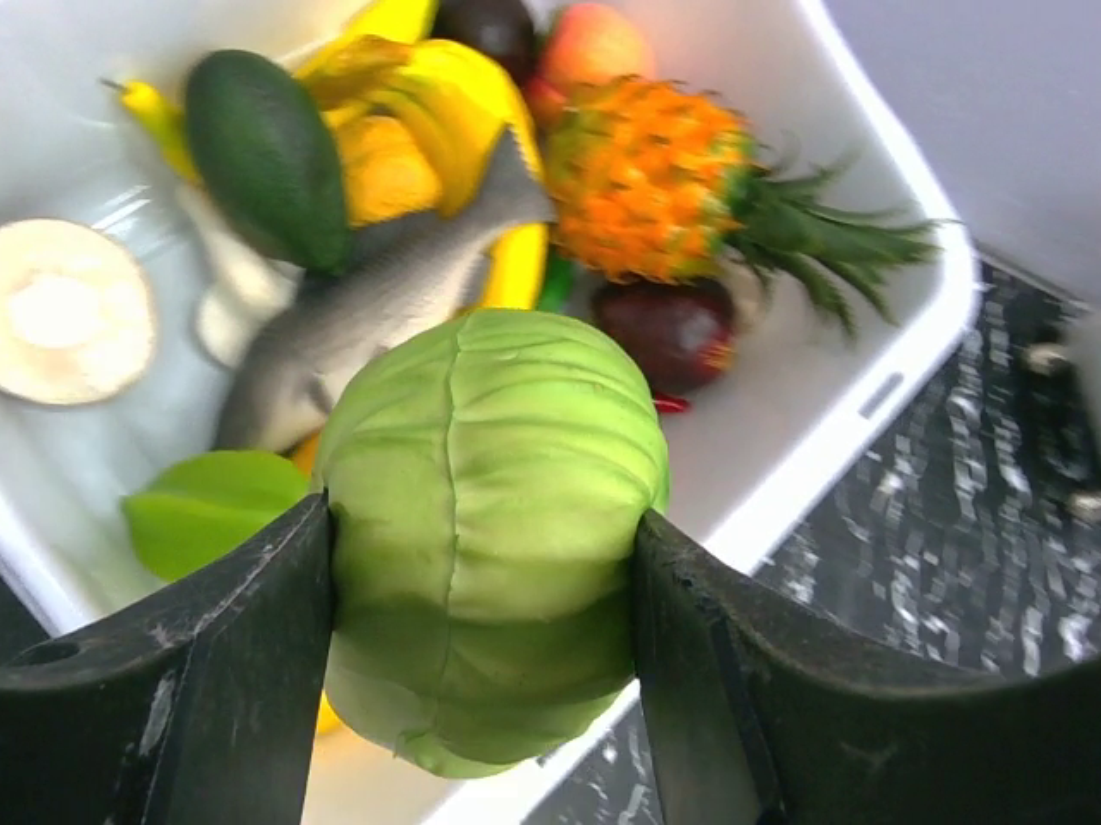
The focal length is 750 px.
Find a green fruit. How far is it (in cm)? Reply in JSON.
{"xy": [491, 468], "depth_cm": 12.3}
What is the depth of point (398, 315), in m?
0.34
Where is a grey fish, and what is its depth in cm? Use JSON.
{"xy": [350, 318], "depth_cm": 33.8}
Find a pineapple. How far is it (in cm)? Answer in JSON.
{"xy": [668, 198], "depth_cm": 34.8}
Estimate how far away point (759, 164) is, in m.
0.40
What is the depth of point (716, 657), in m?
0.08
